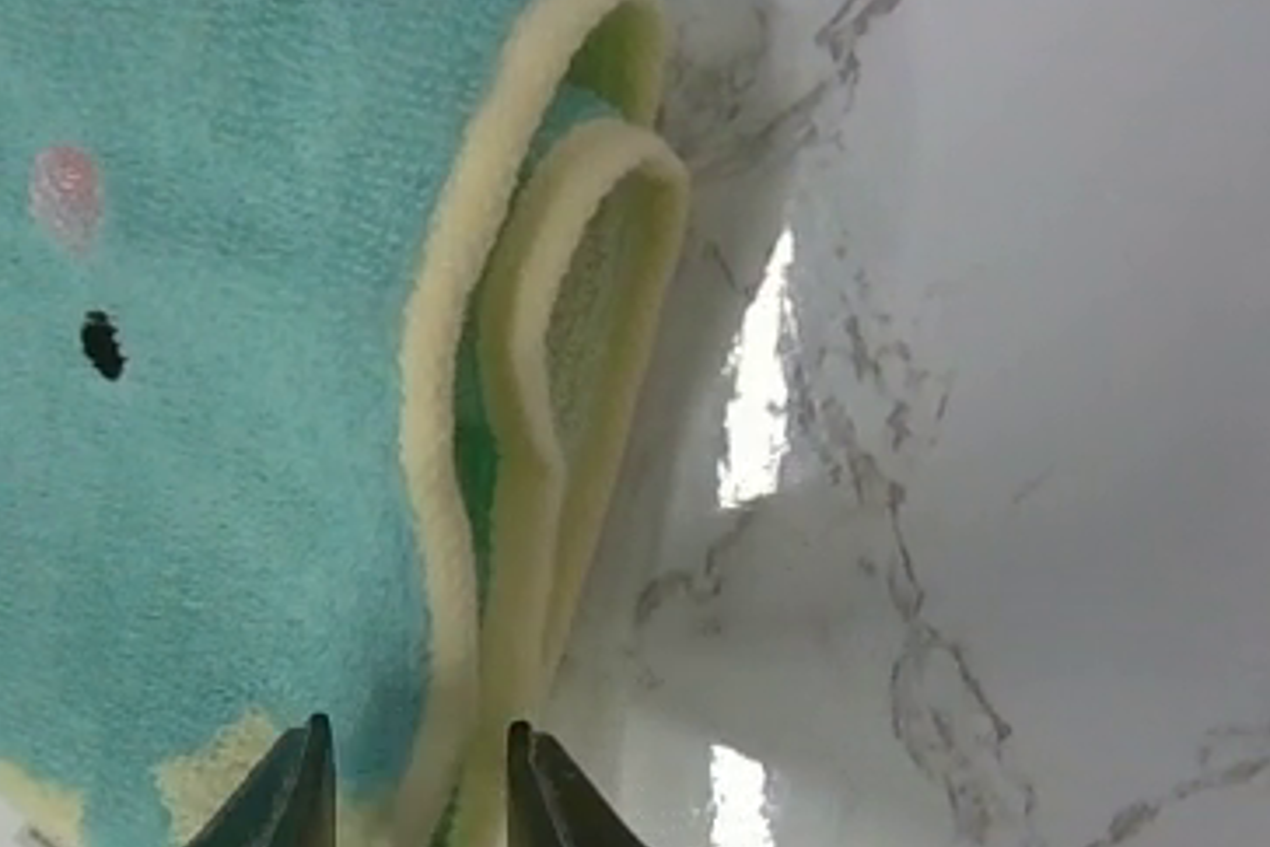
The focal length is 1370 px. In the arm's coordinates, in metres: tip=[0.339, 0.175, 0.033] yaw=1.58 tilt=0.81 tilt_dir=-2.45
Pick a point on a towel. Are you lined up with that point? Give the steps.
Towel: at (71, 267)
Going straight down, the gripper lands at: (417, 761)
Gap right in the picture ≈ -0.050 m
Gap up in the picture ≈ 0.051 m
Picture right, in the arm's axes = (cos(yaw), sin(yaw)) = (cos(1.58), sin(1.58)) = (-0.009, 1.000)
Picture up, in the arm's axes = (-sin(yaw), cos(yaw)) = (-1.000, -0.009)
Move = gap right × picture right + gap up × picture up = -0.050 × (-0.009, 1.000) + 0.051 × (-1.000, -0.009) = (-0.051, -0.050) m
Goal = tip + move = (0.339, 0.175) + (-0.051, -0.050) = (0.288, 0.125) m
Length of the move = √((-0.051)² + (-0.050)²) = 0.071 m
Lined up (within 0.02 m)? 0.071 ≥ 0.02, so no
